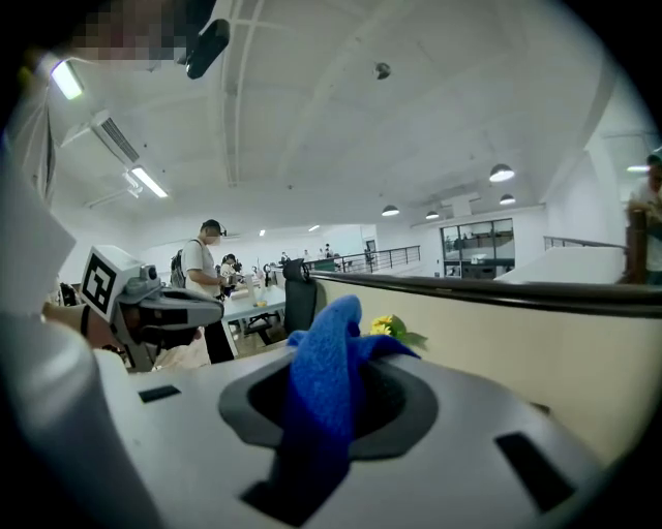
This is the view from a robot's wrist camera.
Question: Depth check: which is nearer the camera, the spot at pixel (361, 130) or the spot at pixel (416, 218)?
Answer: the spot at pixel (361, 130)

Question: Is the spot at pixel (325, 345) nearer to the camera than the spot at pixel (438, 317), or the other way round?
Answer: the spot at pixel (325, 345)

Question: What's the depth of the spot at pixel (310, 375) in this frame? Measure in inches. A rough figure will do. Say it as you would aloud.
Answer: three inches

